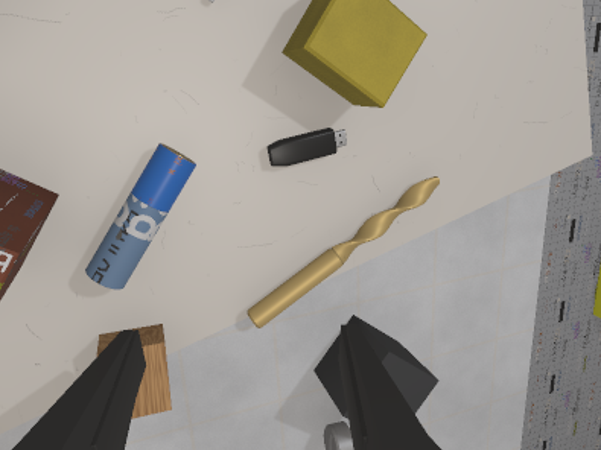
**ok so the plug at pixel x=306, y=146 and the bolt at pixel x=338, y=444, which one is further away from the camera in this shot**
The bolt is deeper.

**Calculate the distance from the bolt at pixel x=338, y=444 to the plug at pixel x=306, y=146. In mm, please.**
About 171 mm.

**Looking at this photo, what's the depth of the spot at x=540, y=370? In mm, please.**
Roughly 1479 mm from the viewpoint.

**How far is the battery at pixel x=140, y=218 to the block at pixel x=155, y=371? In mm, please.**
Estimated: 75 mm.

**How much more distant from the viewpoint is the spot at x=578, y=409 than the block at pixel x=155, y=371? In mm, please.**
My estimate is 1403 mm.

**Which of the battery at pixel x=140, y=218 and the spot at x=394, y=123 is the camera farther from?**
The spot at x=394, y=123 is the farther one.

